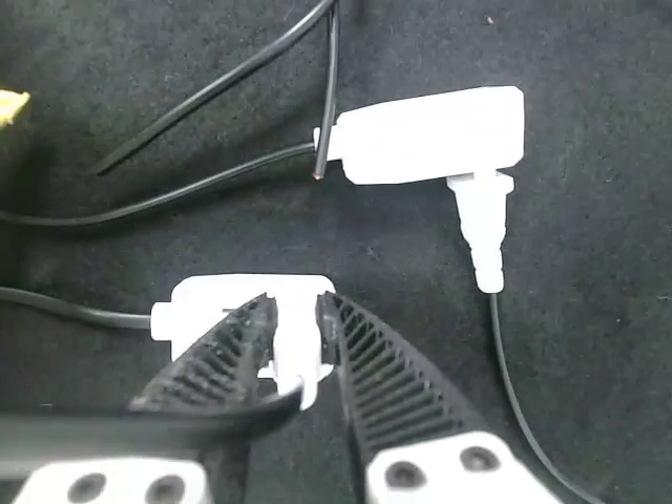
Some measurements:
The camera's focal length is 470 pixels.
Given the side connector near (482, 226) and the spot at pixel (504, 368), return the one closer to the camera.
side connector near (482, 226)
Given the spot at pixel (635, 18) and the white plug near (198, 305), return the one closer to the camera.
white plug near (198, 305)
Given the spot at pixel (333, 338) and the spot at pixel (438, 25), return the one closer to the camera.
spot at pixel (333, 338)
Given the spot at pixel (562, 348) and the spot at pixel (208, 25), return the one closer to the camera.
spot at pixel (208, 25)
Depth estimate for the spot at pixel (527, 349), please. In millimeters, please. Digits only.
167
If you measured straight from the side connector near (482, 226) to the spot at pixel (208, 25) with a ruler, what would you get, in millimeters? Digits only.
102
